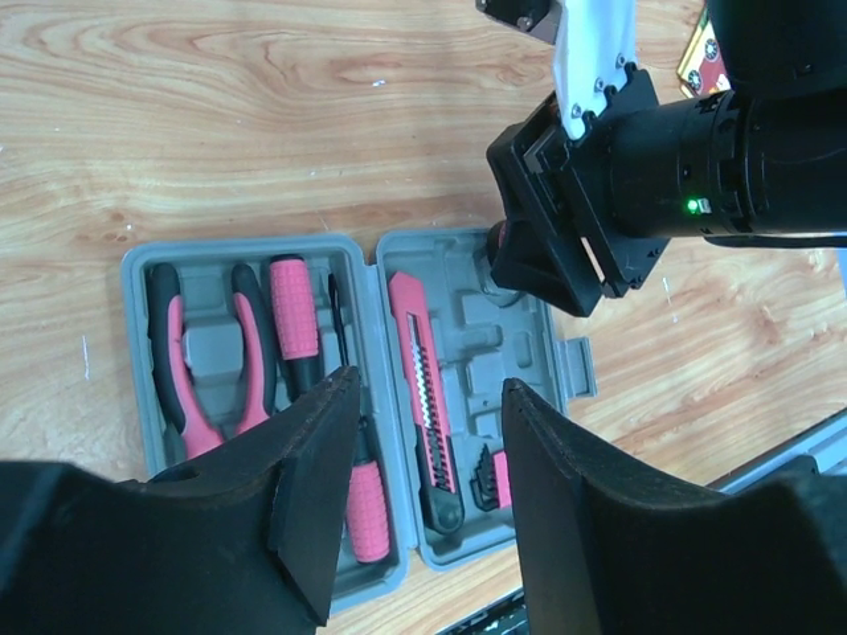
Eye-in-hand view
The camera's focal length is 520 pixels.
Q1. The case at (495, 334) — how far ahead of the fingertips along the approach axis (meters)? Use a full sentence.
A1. Measured along the approach axis, the fingertips are short of the case at (495, 334) by 0.139 m.

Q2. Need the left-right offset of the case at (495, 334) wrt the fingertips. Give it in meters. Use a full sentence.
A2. The left/right gap between the gripper fingers and the case at (495, 334) measures 0.041 m right.

